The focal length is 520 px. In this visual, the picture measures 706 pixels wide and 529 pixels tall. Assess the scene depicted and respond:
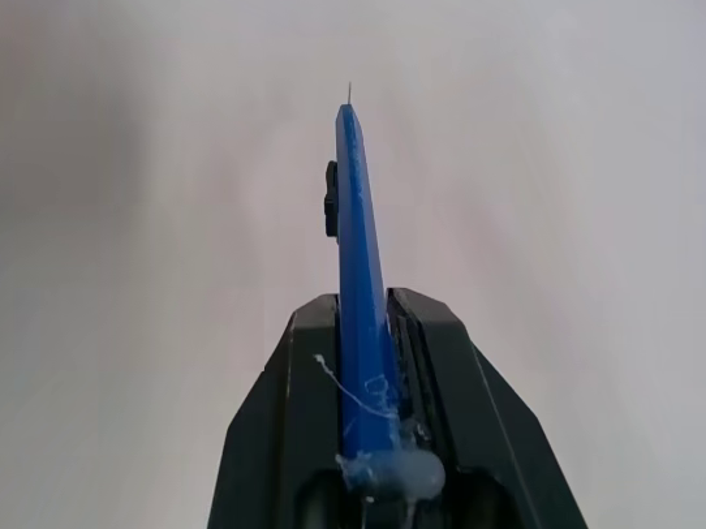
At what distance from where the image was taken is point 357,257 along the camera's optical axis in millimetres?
87

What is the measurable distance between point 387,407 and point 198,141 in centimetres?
16.2

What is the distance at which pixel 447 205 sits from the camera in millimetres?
206

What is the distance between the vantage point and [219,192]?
0.618ft

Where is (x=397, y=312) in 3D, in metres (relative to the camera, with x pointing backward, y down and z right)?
(-0.081, 0.007, 0.007)

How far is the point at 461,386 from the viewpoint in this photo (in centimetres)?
6.7

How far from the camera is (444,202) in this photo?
20.7 centimetres

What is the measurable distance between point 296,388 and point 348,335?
0.039 ft

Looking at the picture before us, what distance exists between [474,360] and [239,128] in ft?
0.528

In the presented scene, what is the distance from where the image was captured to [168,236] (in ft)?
0.579

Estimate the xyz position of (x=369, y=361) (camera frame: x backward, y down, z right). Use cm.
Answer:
(-6.9, 1.3, 0.2)

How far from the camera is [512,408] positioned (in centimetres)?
6.7

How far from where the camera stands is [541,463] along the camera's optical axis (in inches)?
2.42

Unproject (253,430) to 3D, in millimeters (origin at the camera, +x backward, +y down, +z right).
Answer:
(-63, 20, -12)

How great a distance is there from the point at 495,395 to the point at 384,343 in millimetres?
16

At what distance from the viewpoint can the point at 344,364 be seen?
0.230 feet
